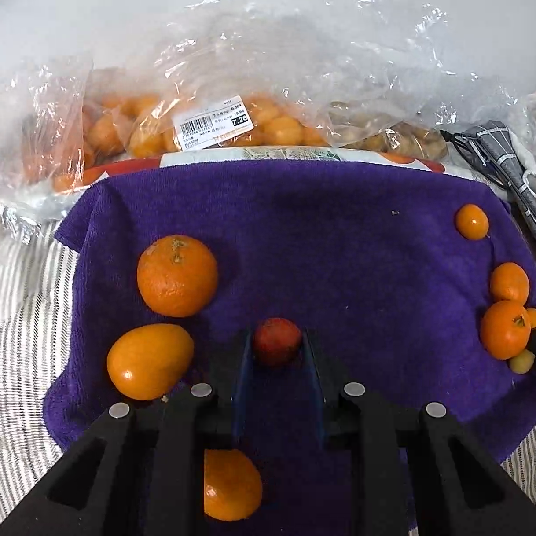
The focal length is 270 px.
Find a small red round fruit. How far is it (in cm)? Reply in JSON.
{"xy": [277, 341], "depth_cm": 11.4}
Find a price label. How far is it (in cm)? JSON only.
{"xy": [215, 126], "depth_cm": 18.1}
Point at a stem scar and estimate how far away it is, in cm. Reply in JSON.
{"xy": [177, 244], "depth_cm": 12.0}
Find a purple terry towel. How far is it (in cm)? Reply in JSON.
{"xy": [324, 237], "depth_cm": 17.0}
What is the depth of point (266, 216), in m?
0.165
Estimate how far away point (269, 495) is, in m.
0.095
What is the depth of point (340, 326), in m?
0.143
